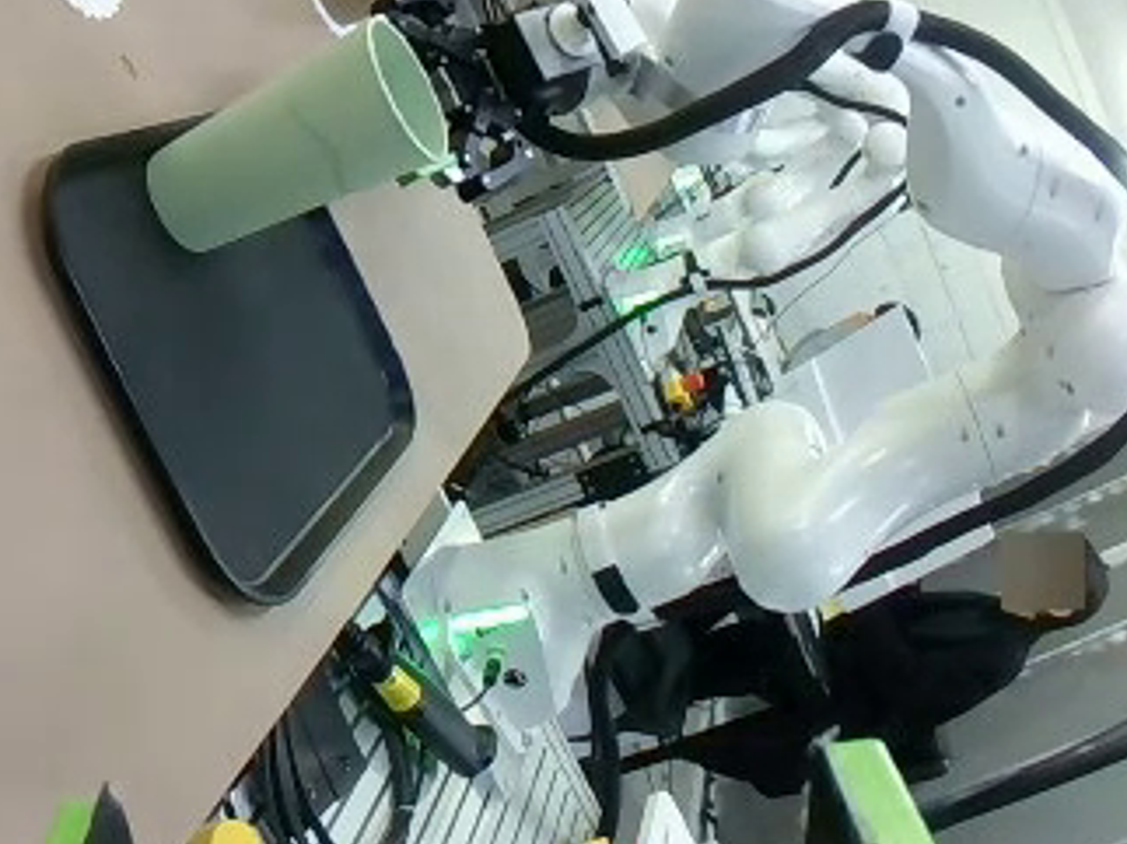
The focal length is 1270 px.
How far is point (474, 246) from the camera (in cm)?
124.4
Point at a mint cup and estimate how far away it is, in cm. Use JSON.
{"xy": [348, 120], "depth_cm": 64.7}
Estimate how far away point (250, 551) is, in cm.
65.8
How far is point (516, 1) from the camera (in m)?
0.840
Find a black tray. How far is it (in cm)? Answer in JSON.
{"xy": [246, 355], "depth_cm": 74.0}
